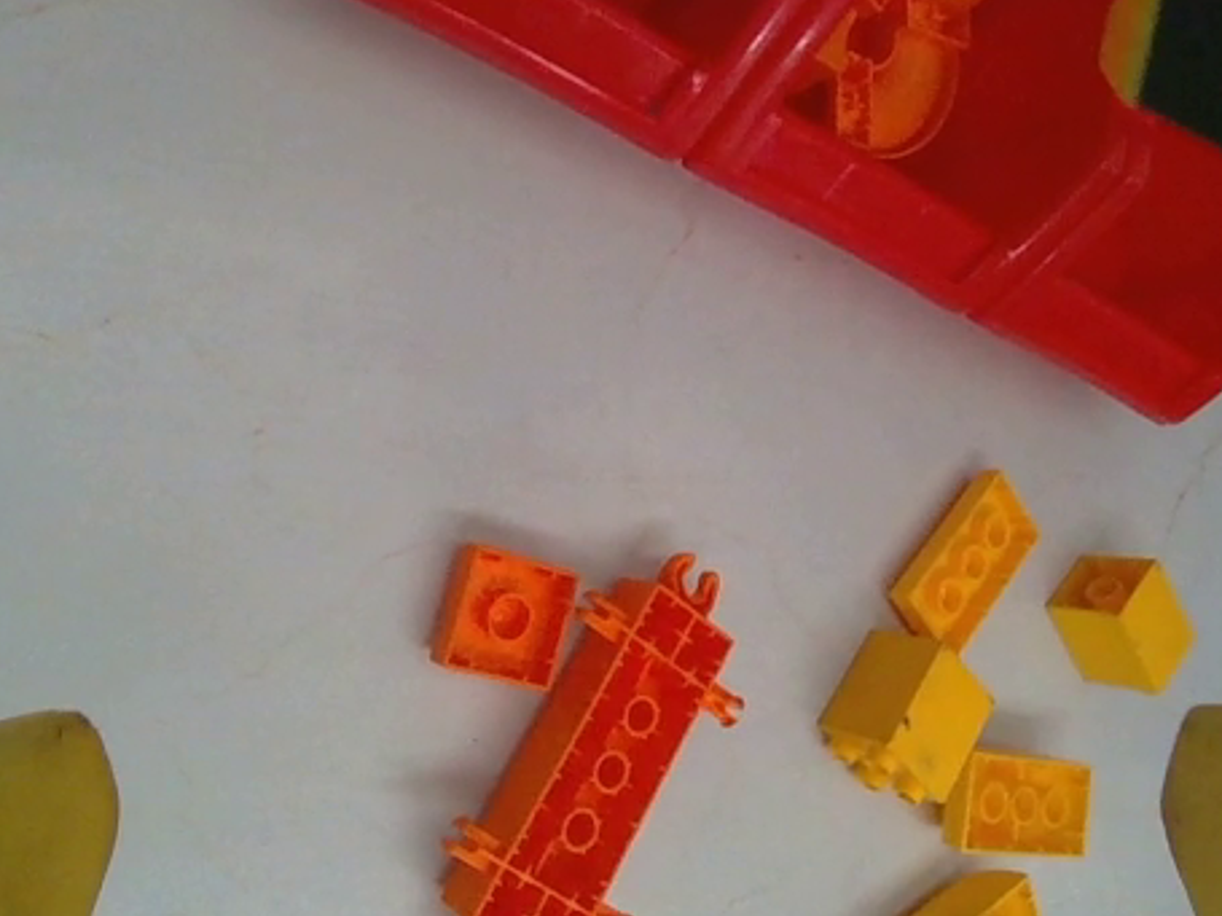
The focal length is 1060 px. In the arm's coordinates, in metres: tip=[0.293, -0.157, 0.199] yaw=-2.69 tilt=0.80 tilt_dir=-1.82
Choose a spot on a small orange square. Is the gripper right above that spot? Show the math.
Small orange square: pixel (503, 613)
Going straight down, the gripper lands at: (205, 615)
Offset right in the image ≈ 0.073 m
Offset up in the image ≈ -0.003 m
Image right, in the arm's axes = (cos(yaw), sin(yaw)) = (cos(-2.69), sin(-2.69)) = (-0.900, -0.436)
Image up, in the arm's axes = (-sin(yaw), cos(yaw)) = (0.436, -0.900)
Move = offset right × image right + offset up × image up = 0.073 × (-0.900, -0.436) + (-0.003) × (0.436, -0.900) = (-0.067, -0.029) m
New position = tip + move = (0.293, -0.157) + (-0.067, -0.029) = (0.226, -0.186) m
Length of the move = √((-0.067)² + (-0.029)²) = 0.073 m
Lined up (within 0.02 m)? 0.073 ≥ 0.02, so no
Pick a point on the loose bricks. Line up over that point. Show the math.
Loose bricks: pixel (597, 785)
Going straight down, the gripper lands at: (205, 615)
Offset right in the image ≈ 0.093 m
Offset up in the image ≈ -0.047 m
Image right, in the arm's axes = (cos(yaw), sin(yaw)) = (cos(-2.69), sin(-2.69)) = (-0.900, -0.436)
Image up, in the arm's axes = (-sin(yaw), cos(yaw)) = (0.436, -0.900)
Move = offset right × image right + offset up × image up = 0.093 × (-0.900, -0.436) + (-0.047) × (0.436, -0.900) = (-0.104, 0.002) m
New position = tip + move = (0.293, -0.157) + (-0.104, 0.002) = (0.189, -0.155) m
Length of the move = √((-0.104)² + 0.002²) = 0.104 m
Lined up before moving (within 0.02 m)? 0.104 ≥ 0.02, so no
